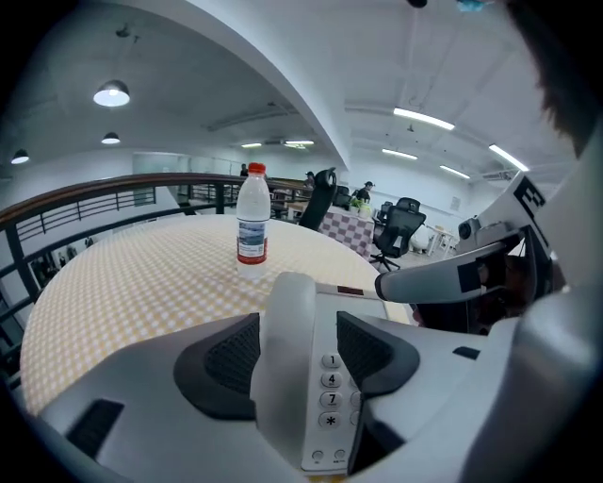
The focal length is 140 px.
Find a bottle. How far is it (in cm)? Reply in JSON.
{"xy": [254, 195], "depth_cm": 23.1}
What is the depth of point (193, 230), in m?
0.466
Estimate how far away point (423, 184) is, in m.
4.416
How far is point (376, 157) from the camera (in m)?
4.840
